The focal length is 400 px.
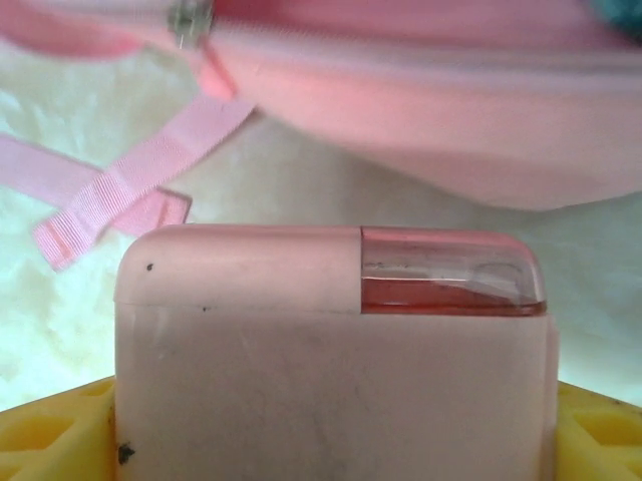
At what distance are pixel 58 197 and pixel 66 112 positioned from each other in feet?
0.152

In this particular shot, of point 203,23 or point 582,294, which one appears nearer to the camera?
point 203,23

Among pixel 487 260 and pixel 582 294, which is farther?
pixel 582 294

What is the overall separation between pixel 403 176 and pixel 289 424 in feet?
0.458

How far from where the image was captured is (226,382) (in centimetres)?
6.2

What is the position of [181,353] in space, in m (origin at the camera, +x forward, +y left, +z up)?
(0.063, 0.022, -0.017)

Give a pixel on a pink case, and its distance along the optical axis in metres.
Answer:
[331, 351], 0.061 metres

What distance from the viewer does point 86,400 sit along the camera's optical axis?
0.252ft

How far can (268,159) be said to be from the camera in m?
0.189

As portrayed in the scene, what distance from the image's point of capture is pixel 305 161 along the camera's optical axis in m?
0.187

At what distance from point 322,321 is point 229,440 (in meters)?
0.024

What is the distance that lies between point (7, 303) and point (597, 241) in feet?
0.933

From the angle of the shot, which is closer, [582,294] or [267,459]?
[267,459]

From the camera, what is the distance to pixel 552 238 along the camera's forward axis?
0.555ft

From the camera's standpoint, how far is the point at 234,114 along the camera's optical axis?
191 mm

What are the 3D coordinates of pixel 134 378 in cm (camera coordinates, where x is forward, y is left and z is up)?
(6.3, 3.0, -2.2)

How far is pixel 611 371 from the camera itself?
0.161 metres

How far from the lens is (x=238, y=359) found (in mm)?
62
